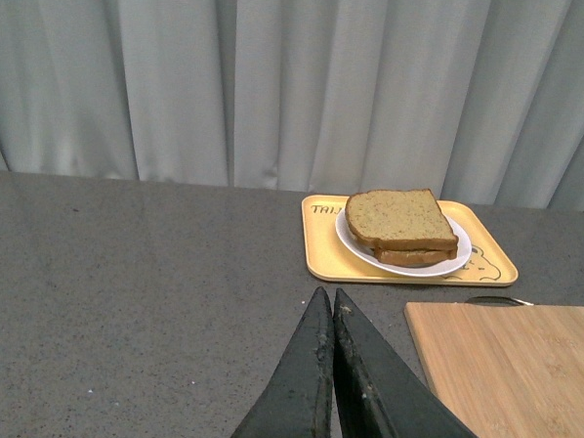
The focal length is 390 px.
Q: Pixel (x=489, y=232) or pixel (x=204, y=342), farther from camera?
A: Pixel (x=489, y=232)
Q: Depth order question: does pixel (x=299, y=169) come after pixel (x=281, y=391) going away from the camera? Return a boolean.
A: True
Q: Which has the larger distance to the camera, pixel (x=533, y=197) or pixel (x=309, y=354)?
A: Pixel (x=533, y=197)
Q: please estimate depth for pixel (x=355, y=359)
Roughly is fine.
A: Approx. 7 centimeters
Q: Based on this photo, what's the distance between pixel (x=309, y=354) and pixel (x=281, y=391)? Roughly is fine.
A: Approx. 1 centimeter
Q: What's the as-the-crow-flies distance from pixel (x=299, y=169) to pixel (x=489, y=232)? Roughly is fine.
A: Approx. 35 centimeters
Q: What is the true 3D distance from pixel (x=533, y=197) to pixel (x=355, y=359)? Roughly is fine.
A: Approx. 83 centimeters
